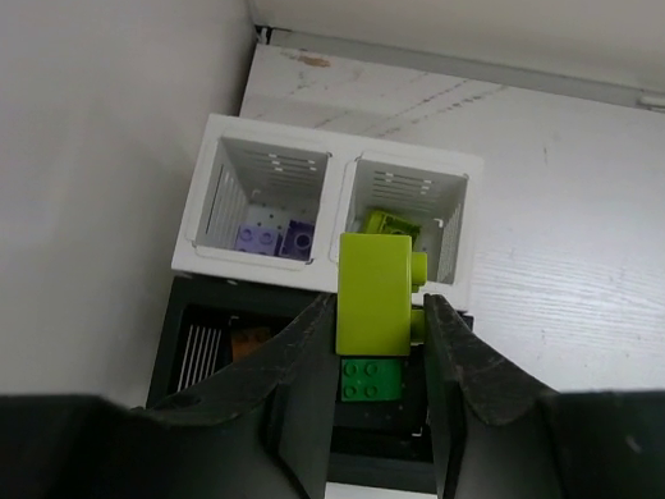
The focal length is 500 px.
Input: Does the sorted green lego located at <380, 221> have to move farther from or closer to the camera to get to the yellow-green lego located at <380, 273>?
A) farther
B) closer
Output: B
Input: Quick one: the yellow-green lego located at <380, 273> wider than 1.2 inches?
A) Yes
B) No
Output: B
